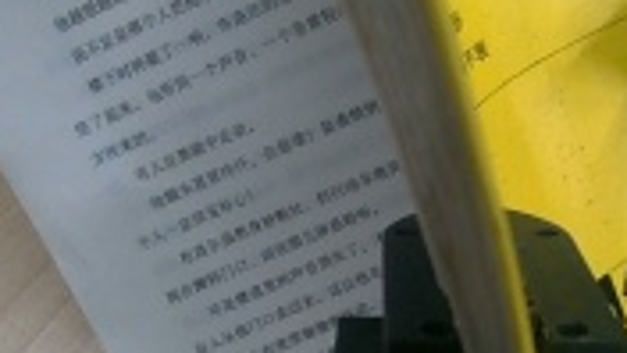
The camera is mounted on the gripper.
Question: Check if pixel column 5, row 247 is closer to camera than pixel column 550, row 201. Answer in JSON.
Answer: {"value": false}

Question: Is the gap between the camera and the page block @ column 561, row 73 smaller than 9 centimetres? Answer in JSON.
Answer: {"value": false}

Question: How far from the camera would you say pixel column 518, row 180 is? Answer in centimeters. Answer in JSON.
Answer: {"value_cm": 13.9}

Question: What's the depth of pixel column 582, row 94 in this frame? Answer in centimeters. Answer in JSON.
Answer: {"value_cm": 13.9}

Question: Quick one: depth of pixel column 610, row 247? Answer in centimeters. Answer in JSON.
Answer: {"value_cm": 14.6}

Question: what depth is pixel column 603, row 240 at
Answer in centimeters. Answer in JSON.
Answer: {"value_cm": 14.6}

